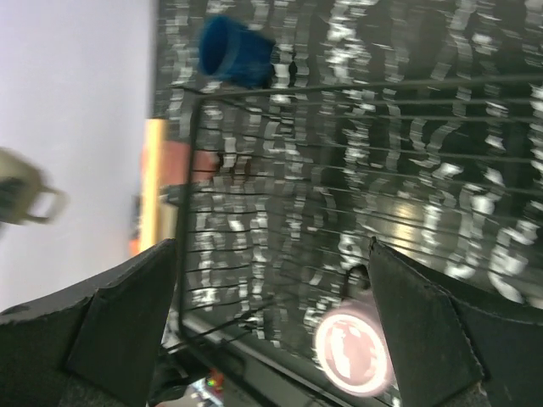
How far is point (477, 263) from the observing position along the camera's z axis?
0.335m

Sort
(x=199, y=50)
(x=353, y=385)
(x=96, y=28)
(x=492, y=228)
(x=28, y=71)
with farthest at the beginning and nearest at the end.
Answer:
1. (x=96, y=28)
2. (x=28, y=71)
3. (x=199, y=50)
4. (x=492, y=228)
5. (x=353, y=385)

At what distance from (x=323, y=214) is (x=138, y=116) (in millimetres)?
547

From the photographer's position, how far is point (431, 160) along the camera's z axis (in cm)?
36.2

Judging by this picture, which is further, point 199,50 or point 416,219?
point 199,50

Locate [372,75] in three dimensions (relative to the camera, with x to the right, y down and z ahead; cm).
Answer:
(11.9, -16.0, 40.4)

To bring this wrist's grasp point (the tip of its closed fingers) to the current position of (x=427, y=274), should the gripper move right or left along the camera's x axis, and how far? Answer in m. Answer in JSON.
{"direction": "right", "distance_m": 0.049}

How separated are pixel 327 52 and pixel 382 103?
0.369 ft

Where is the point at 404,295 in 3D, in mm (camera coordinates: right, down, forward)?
(42, 29, 109)

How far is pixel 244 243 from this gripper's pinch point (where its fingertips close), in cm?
41.6

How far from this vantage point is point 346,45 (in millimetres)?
426

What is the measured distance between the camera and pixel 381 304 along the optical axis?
13.2 centimetres

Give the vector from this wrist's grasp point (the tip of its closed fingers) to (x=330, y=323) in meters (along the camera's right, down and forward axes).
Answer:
(0.056, 0.094, 0.174)

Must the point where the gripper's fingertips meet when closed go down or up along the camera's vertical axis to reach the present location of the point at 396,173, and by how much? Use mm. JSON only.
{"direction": "up", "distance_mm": 59}

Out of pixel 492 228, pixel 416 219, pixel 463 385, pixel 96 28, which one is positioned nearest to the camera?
pixel 463 385

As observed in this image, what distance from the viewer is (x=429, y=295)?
0.091 m

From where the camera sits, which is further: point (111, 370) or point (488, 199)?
point (488, 199)

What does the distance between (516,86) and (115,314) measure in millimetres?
378

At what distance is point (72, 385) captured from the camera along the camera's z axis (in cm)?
7.3

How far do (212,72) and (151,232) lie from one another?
0.265 metres

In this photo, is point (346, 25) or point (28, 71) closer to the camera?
point (346, 25)

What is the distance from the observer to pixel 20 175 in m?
0.280

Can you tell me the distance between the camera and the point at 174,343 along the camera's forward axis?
22.72 inches

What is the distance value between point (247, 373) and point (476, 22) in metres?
0.581

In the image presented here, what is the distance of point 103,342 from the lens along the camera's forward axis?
8.6cm

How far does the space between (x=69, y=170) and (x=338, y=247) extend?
1.908ft

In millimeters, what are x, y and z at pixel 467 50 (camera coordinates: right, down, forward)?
(196, -160, 335)
